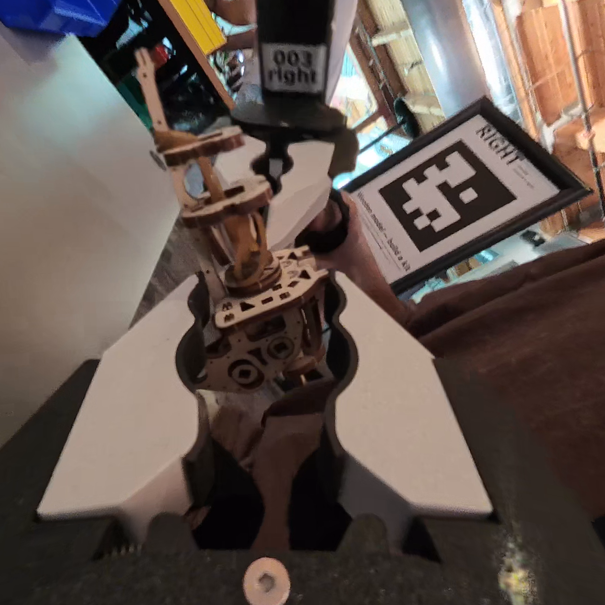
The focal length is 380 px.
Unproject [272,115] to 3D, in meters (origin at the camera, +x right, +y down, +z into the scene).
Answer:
(-0.020, -0.115, 0.242)

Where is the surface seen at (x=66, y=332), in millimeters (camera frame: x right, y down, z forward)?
(-141, 18, 217)

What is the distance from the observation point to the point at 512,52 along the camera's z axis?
3545mm

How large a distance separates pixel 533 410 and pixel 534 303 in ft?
0.365

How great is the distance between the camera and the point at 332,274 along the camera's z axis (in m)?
0.133

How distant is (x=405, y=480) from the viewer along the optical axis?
6.7 cm

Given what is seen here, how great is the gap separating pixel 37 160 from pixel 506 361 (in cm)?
39.7

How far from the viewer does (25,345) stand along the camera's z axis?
0.187 metres

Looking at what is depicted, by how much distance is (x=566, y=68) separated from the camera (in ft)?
12.605

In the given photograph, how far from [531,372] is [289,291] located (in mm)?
246

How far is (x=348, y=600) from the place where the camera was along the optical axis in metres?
0.047

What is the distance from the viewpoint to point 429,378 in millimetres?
90

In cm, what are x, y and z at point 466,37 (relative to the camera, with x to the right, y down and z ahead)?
(148.1, -242.5, 379.0)

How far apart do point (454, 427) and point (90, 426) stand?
7.2 centimetres

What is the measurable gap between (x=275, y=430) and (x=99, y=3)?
1.980 feet

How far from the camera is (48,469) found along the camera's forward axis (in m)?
0.063

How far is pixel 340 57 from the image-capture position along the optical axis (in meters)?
2.019
